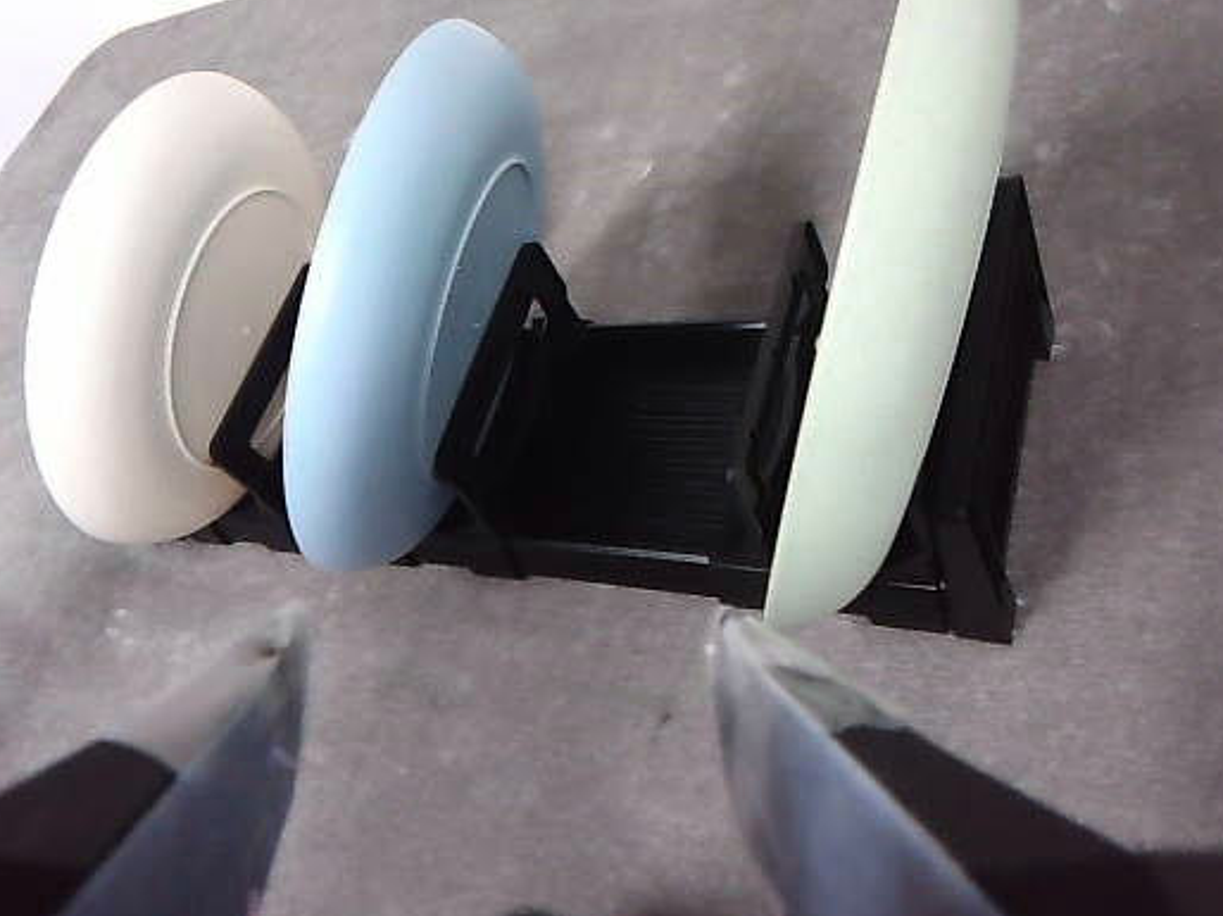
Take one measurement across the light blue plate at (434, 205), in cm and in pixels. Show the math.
True size ≈ 18.2 cm
Edges: (318, 565), (495, 39)
Size in the image = √((495 − 318)² + (565 − 39)²) = 555 px
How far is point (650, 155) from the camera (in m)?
0.537
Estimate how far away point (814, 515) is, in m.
0.237
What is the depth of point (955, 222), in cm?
22.0
